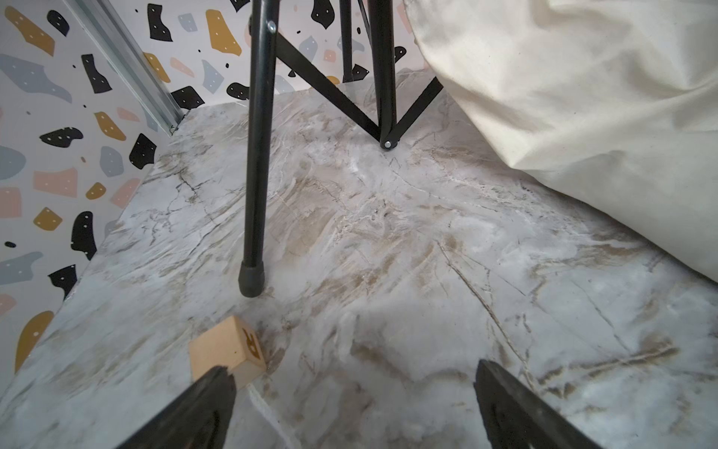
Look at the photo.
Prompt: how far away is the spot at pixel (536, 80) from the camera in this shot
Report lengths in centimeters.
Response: 15.9

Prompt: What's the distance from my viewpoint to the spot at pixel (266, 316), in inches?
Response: 7.1

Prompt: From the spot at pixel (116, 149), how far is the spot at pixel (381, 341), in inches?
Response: 16.7

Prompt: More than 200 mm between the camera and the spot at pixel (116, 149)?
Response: Yes.

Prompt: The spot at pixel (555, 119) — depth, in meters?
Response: 0.166

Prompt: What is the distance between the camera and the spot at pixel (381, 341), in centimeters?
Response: 16.1

